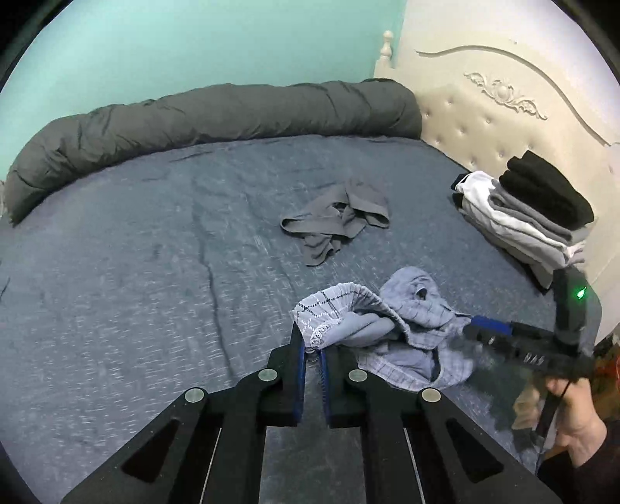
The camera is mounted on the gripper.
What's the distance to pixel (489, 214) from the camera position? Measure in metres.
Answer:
0.424 m
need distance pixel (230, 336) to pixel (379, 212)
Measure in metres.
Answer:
0.332 m
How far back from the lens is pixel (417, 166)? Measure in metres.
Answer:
0.687 m
